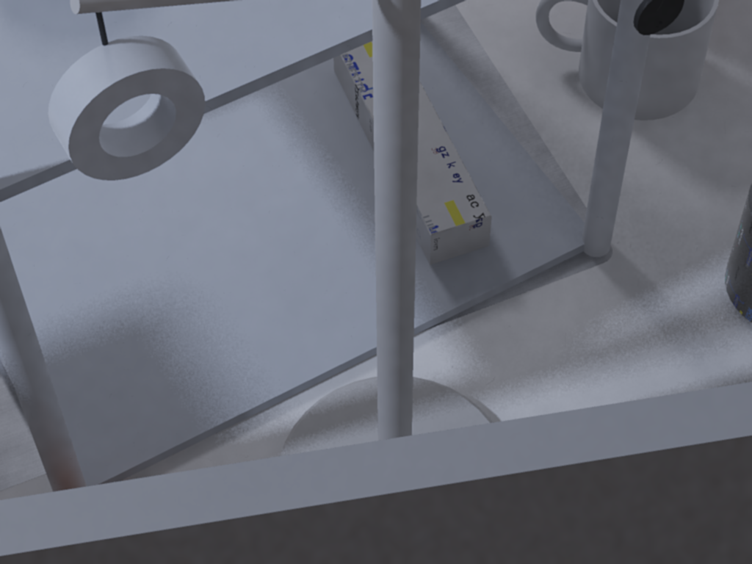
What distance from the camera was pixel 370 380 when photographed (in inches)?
42.01

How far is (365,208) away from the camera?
115.3cm

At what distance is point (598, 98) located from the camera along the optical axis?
3.974 feet

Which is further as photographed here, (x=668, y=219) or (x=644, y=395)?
(x=668, y=219)

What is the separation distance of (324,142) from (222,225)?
103mm

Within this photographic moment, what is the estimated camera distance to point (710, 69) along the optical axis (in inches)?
48.70

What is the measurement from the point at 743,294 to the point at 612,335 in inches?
3.57

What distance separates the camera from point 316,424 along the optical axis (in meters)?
1.049

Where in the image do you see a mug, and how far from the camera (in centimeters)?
(664, 59), 115.5 centimeters

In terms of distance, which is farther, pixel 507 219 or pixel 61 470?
pixel 507 219

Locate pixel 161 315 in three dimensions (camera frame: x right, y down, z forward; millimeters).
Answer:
(-145, 23, 1103)

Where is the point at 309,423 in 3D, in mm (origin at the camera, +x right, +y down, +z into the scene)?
(-43, 91, 1049)

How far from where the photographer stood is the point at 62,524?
52.8cm

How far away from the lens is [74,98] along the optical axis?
604 mm

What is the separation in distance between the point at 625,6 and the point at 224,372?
0.355 metres

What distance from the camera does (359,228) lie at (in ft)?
3.750

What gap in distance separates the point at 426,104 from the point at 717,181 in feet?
0.715

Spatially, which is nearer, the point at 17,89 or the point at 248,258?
the point at 17,89
